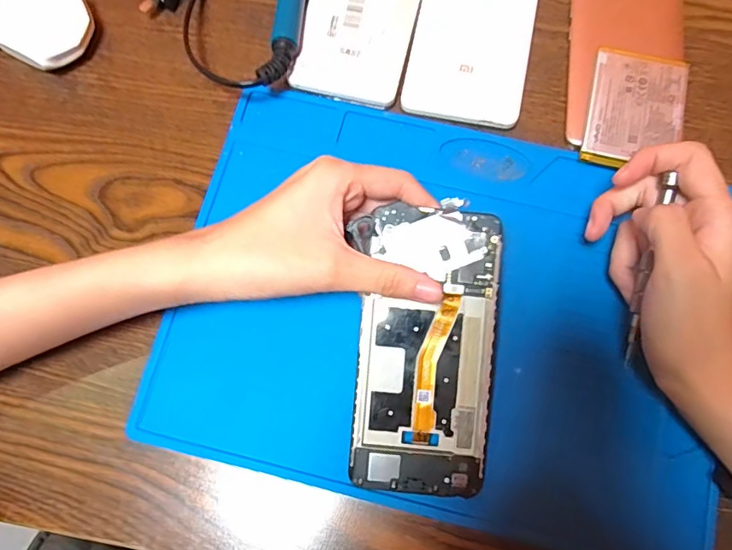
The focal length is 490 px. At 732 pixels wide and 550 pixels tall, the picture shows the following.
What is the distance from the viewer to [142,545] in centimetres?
26.1

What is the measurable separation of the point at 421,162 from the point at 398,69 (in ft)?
0.209

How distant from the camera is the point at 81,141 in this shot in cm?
32.7

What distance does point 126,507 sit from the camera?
10.60 inches

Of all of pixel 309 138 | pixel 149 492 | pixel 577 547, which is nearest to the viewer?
pixel 577 547

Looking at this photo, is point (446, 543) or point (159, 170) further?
point (159, 170)

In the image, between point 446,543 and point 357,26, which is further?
point 357,26

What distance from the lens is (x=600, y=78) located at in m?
0.307

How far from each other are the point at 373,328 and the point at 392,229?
0.177 feet

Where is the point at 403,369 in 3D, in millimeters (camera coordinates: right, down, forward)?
(21, 51, 259)

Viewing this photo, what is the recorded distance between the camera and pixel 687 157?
0.780ft

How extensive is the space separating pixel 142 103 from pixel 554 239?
0.279m

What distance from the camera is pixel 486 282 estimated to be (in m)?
0.255

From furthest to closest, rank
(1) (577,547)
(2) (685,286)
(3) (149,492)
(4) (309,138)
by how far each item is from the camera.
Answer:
(4) (309,138)
(3) (149,492)
(1) (577,547)
(2) (685,286)

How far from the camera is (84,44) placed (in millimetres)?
333

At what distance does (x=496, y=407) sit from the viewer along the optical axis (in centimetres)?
27.0

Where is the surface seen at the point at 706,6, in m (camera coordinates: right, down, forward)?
(0.235, -0.184, 0.330)

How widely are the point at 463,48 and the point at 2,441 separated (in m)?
0.363

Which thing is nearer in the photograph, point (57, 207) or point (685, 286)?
point (685, 286)

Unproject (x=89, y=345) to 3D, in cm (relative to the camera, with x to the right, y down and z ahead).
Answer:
(-16.2, 4.2, 29.3)

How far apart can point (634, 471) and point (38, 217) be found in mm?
385

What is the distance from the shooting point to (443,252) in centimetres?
25.5

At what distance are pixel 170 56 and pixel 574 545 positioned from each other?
0.390 metres
